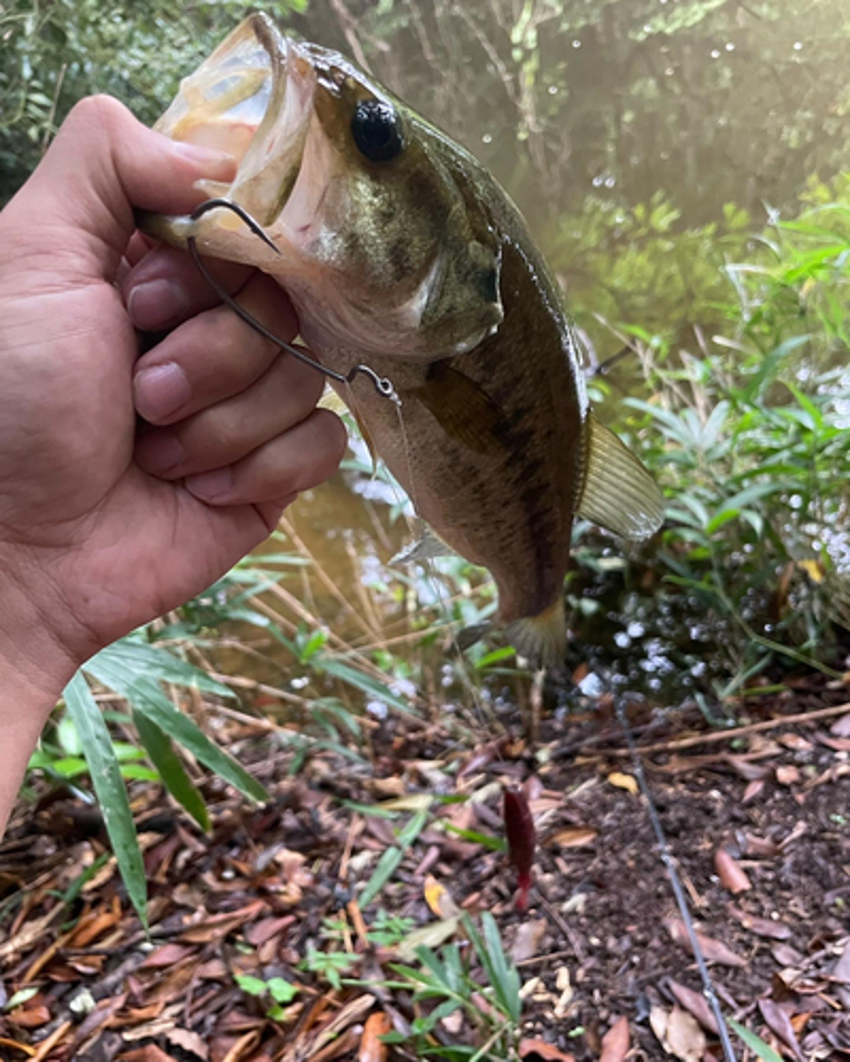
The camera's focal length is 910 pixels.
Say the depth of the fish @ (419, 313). Estimated at 25.9 cm.
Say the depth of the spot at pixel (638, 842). Estimated at 51.2 cm.
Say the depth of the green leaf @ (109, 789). Estimated at 40.1 cm.
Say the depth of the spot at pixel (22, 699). Estimated at 29.8 cm.
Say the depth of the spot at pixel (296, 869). Estimated at 51.4 cm.
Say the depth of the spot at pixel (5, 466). Estimated at 26.9 cm.
